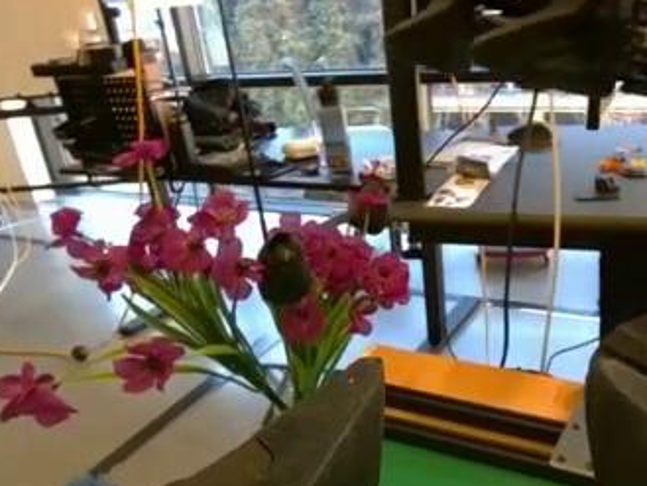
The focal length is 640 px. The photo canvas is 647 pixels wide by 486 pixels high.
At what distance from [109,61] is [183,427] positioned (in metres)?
1.314

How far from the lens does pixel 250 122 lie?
2.875 metres

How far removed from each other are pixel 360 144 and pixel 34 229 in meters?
3.000

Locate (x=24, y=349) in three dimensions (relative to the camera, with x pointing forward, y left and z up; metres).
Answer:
(3.048, 1.300, -0.477)

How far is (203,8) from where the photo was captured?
13.022 ft

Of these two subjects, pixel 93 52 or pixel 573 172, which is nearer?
pixel 573 172

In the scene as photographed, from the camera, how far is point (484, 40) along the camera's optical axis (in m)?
0.302

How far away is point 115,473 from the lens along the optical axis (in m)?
2.153

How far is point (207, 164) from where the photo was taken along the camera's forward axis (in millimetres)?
2437

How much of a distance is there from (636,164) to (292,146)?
5.306 ft

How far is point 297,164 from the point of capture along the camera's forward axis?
234.5 cm

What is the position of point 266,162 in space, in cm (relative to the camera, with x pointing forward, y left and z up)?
(241.0, 19.5, 29.1)

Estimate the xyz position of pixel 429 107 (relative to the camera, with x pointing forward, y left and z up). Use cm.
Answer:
(104.4, -17.6, 22.2)

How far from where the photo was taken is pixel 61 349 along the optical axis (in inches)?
117.85

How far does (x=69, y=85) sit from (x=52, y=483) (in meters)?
1.408

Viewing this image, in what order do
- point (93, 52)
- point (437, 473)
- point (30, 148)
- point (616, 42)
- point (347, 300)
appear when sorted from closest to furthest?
point (616, 42) < point (347, 300) < point (437, 473) < point (93, 52) < point (30, 148)

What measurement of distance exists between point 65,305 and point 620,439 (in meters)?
3.610

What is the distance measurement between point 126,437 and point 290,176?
3.513 ft

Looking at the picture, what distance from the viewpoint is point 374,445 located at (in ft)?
0.291

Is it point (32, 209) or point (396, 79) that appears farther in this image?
point (32, 209)

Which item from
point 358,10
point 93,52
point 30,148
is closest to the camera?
point 93,52

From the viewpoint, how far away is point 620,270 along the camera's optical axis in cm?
86.4

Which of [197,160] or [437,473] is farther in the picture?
[197,160]
